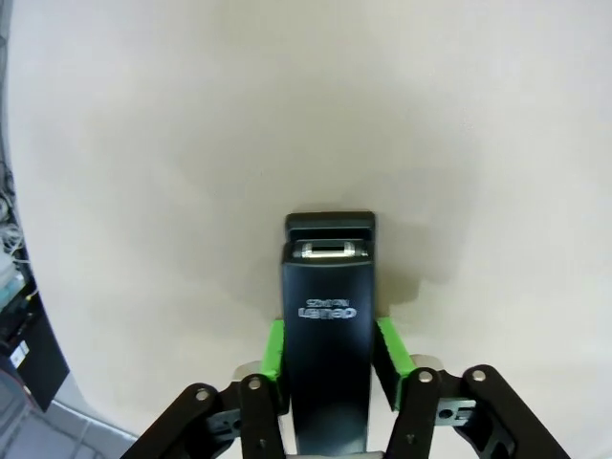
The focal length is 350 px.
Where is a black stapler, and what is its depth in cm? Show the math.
Position in the image: (330, 316)
Edge pixels: (285, 332), (373, 333)
Size in pixels = √((373 - 285)² + (333 - 332)²) = 88 px
True size ≈ 2.7 cm
Distance from the camera = focal length × true size / size in pixels = 350 × 2.7 / 88 = 10.7 cm
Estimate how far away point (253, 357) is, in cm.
17.3
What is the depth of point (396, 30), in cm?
9.4
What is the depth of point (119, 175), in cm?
12.9
